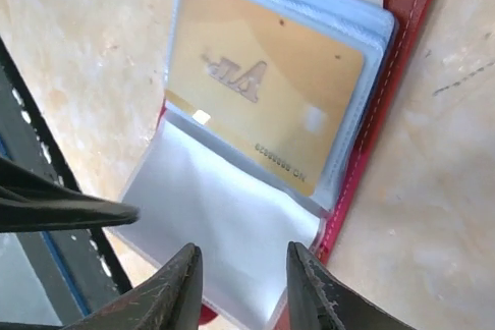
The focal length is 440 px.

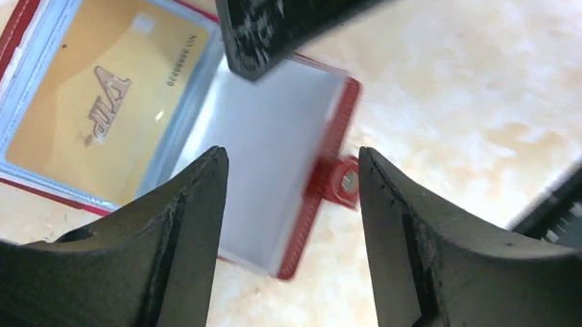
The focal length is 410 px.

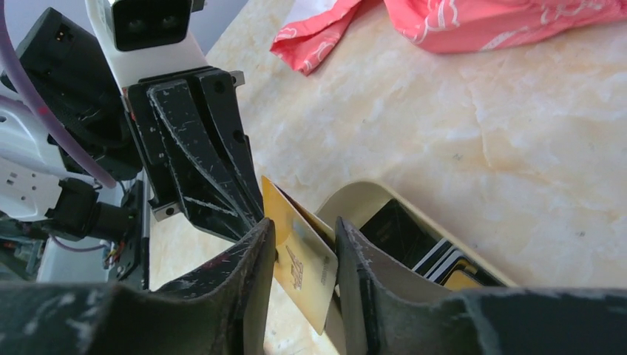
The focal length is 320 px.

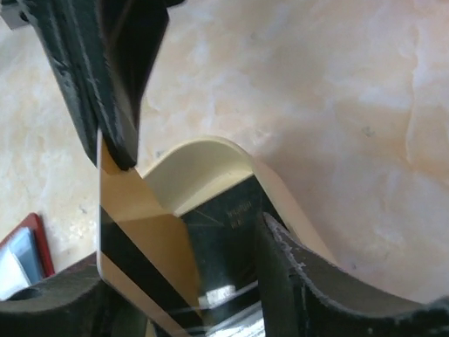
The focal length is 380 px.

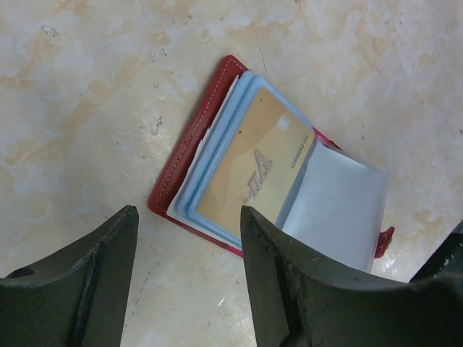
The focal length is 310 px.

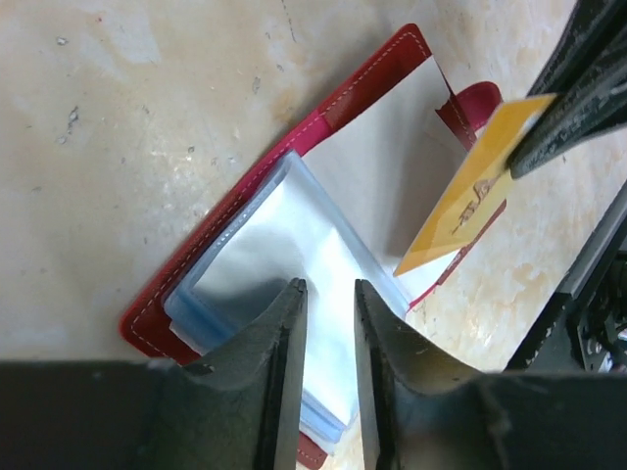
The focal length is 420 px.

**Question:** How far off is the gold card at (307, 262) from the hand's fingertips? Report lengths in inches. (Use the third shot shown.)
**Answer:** about 1.0 inches

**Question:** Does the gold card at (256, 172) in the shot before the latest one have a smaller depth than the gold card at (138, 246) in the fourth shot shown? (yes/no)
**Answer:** no

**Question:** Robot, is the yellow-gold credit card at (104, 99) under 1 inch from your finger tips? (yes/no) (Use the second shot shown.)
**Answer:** no

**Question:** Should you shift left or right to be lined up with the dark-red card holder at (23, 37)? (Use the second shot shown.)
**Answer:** left

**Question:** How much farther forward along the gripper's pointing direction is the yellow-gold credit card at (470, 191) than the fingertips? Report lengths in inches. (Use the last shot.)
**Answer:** about 1.3 inches

